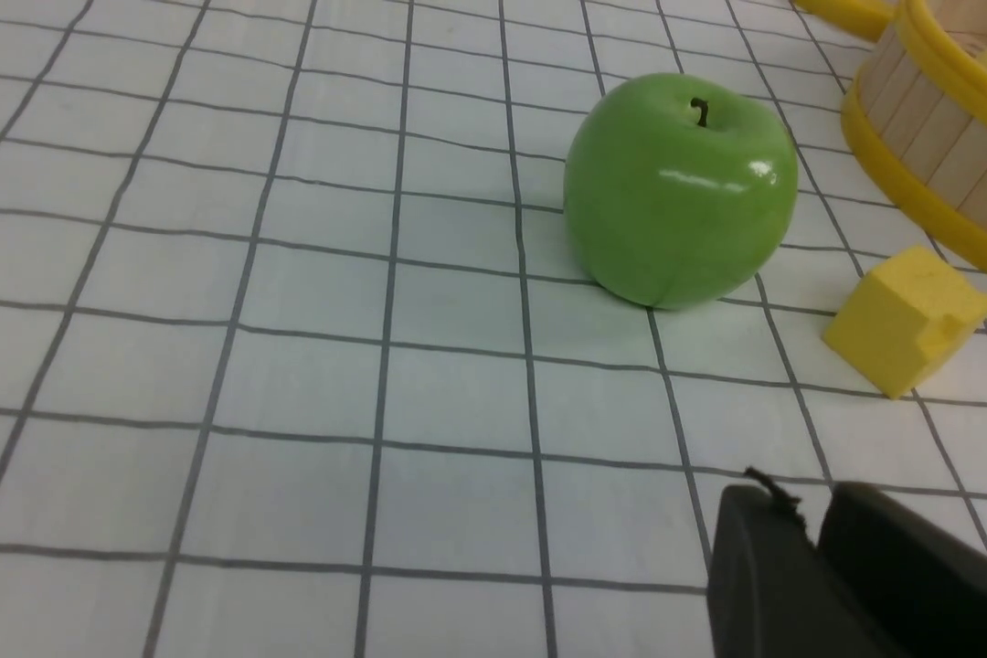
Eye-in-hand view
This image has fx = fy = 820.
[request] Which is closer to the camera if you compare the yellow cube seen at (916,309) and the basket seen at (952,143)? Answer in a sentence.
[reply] Looking at the yellow cube seen at (916,309) and the basket seen at (952,143), the camera sits closer to the yellow cube.
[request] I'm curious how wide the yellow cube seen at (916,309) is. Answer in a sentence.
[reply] The real width of the yellow cube seen at (916,309) is roughly 2 in.
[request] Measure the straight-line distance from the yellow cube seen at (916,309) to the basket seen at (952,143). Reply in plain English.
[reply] Straight-line distance, the yellow cube seen at (916,309) to the basket seen at (952,143): 5 in.
